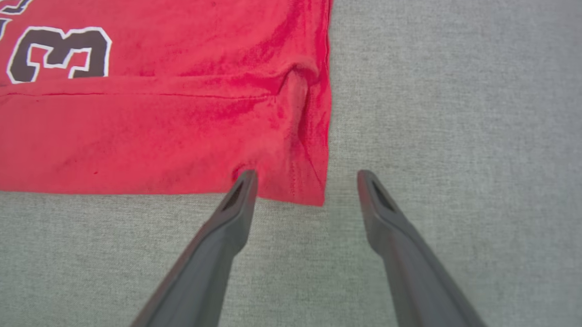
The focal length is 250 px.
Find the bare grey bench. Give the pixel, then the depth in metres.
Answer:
[489, 109], 0.151 metres

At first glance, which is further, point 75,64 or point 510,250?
point 75,64

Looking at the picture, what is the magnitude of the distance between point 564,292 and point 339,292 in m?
0.135

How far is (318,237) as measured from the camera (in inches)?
5.73

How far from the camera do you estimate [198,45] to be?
6.53 inches

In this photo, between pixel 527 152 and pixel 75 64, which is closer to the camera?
pixel 527 152

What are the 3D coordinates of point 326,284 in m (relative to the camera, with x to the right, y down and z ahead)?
(0.020, 0.069, 0.143)

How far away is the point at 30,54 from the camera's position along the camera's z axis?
0.571 ft

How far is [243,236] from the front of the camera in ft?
0.280

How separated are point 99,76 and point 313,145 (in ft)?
0.471

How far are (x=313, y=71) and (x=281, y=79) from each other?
0.79 inches

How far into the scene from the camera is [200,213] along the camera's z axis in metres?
0.151

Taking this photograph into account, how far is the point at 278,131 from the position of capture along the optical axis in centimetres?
14.6

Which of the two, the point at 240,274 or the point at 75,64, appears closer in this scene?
the point at 240,274

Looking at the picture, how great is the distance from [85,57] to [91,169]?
0.077m

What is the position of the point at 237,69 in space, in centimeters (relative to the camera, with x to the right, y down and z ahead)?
(-3.3, -5.9, 15.9)

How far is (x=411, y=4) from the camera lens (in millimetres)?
166

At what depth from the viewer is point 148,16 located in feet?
0.570
